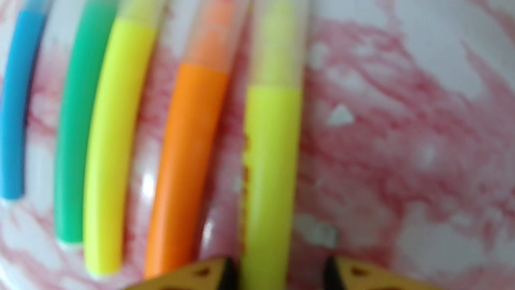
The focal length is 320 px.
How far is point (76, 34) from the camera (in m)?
0.090
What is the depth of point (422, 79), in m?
0.087
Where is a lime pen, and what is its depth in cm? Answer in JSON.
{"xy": [272, 156], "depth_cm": 8.1}
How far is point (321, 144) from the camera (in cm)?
9.2
